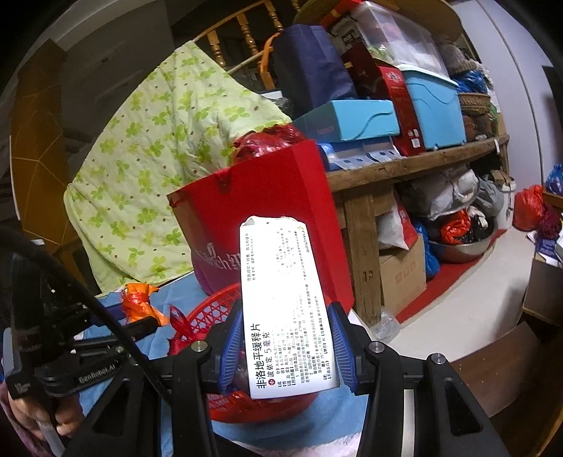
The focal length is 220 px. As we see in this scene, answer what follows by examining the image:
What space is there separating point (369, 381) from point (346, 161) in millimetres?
550

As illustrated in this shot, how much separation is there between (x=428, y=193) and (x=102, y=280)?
1941 millimetres

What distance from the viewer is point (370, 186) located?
55.4 centimetres

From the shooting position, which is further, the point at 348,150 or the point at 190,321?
the point at 348,150

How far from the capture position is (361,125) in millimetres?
479

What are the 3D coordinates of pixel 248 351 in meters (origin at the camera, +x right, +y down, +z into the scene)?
(-0.018, 0.051, 0.096)

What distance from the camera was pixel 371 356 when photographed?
70mm

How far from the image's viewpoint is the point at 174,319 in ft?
0.86

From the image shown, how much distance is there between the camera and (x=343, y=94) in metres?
0.55

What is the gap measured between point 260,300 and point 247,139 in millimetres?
505

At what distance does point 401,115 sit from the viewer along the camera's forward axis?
510 millimetres

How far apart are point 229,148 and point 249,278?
70.3 centimetres

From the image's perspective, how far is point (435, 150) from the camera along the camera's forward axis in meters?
0.62

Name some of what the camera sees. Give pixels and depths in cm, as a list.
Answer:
- wooden shelf (405,165): 54.1 cm
- white medicine box (282,302): 11.1 cm

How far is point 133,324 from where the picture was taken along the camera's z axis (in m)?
0.16

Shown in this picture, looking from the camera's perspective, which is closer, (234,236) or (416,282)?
(234,236)

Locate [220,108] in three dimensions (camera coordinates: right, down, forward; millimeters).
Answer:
(-255, -553, 702)

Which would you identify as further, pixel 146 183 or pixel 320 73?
pixel 146 183
